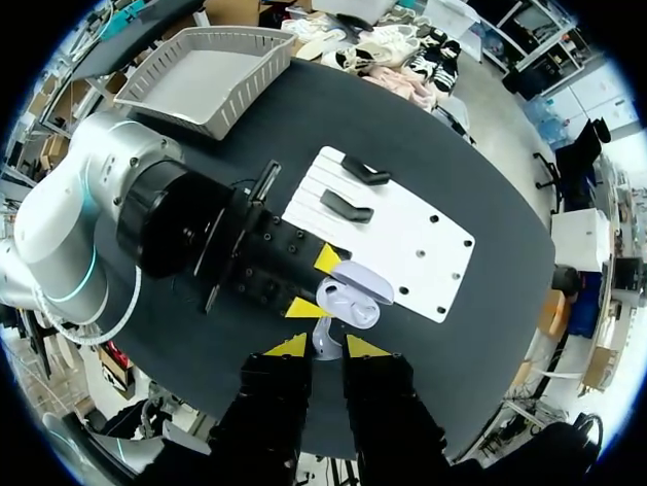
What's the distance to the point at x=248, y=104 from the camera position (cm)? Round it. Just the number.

30

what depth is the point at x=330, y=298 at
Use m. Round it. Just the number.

0.15

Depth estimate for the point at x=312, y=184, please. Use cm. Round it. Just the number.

30

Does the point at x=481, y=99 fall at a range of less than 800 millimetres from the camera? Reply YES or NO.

NO.

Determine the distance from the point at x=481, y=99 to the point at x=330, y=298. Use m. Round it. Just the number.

2.28

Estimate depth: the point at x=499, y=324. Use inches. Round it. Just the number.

13

